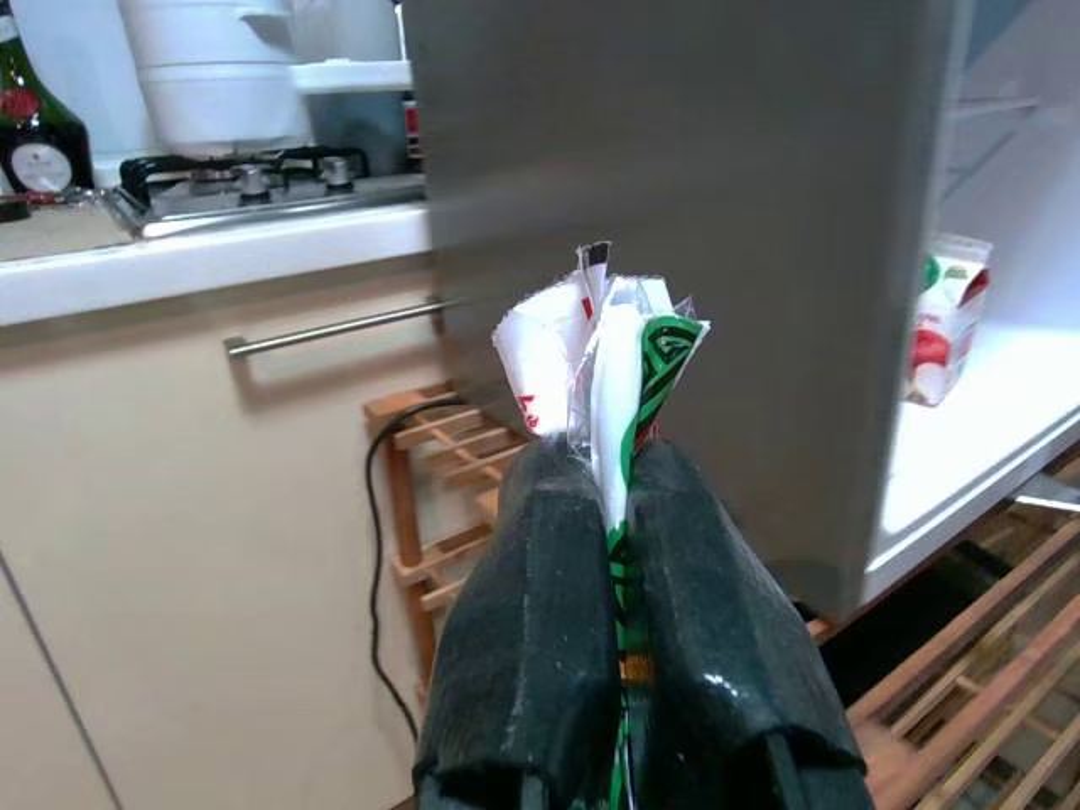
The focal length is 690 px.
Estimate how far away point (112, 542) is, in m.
0.486
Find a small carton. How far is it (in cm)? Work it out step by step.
Pixel: (957, 277)
Opposite edges: (927, 403), (965, 239)
Apparent size = √((965 − 927)² + (403 − 239)²) = 168 px
Real size ≈ 10.9 cm
Depth = focal length × real size / apparent size = 690 × 10.9 / 168 = 44.8 cm
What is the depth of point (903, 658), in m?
0.341
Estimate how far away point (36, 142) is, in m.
0.633
